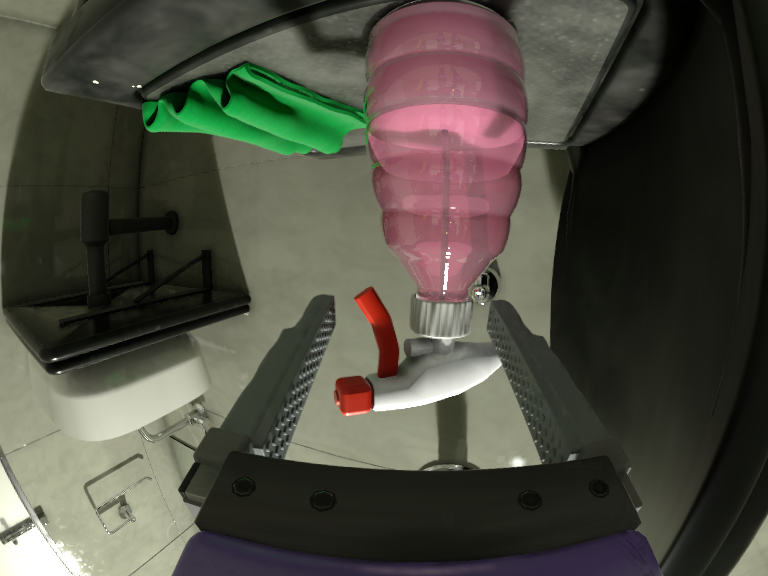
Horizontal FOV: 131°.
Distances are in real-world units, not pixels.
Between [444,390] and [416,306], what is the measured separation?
49 mm

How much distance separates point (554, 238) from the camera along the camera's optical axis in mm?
458

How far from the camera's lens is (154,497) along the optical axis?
2.556ft

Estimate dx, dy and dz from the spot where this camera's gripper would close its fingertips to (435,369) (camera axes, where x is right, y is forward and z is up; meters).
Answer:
(0.012, 0.000, -0.029)

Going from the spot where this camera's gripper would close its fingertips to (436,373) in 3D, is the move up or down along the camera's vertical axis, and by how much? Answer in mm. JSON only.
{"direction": "down", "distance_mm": 32}

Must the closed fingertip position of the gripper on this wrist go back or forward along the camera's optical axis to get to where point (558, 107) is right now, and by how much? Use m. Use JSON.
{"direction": "forward", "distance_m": 0.060}

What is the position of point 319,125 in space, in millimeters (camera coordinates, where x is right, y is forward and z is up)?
(-59, 280, 149)

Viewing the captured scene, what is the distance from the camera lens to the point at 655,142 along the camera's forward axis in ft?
0.571

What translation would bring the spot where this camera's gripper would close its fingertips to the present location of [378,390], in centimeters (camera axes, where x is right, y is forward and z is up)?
(-1.7, -0.8, -3.8)

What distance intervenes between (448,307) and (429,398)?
51mm

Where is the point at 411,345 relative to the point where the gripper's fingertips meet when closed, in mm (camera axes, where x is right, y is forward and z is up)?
(0, 0, -17)

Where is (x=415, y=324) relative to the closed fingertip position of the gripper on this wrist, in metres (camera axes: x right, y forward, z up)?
(0.002, 0.000, -0.006)

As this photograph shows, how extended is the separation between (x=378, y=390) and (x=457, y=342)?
0.177 ft

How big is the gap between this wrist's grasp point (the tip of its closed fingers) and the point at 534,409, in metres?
0.083

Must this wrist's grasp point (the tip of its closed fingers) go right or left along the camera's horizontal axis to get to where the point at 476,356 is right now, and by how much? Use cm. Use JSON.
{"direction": "right", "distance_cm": 3.7}

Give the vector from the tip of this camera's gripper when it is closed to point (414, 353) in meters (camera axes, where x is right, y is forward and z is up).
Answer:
(0.001, 0.001, -0.021)

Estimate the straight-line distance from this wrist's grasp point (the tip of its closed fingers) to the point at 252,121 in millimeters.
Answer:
175

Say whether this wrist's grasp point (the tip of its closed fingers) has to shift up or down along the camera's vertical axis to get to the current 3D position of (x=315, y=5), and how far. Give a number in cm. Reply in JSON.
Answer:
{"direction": "up", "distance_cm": 15.7}

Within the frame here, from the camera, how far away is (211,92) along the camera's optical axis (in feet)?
0.599

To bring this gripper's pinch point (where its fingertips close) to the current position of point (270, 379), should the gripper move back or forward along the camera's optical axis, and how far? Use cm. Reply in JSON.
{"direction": "back", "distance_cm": 6.9}
